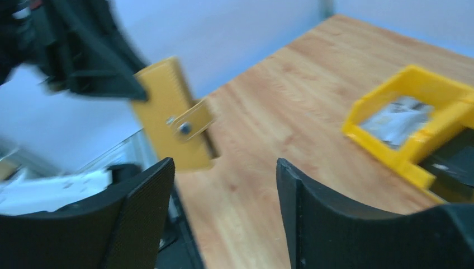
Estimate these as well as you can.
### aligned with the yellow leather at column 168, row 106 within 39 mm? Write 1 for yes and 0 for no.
0

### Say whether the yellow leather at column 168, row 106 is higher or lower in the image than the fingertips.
The yellow leather at column 168, row 106 is higher in the image.

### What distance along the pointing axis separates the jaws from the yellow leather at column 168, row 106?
7.4 cm in the pointing direction.

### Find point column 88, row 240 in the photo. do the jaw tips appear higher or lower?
In the photo, the jaw tips appear higher than point column 88, row 240.

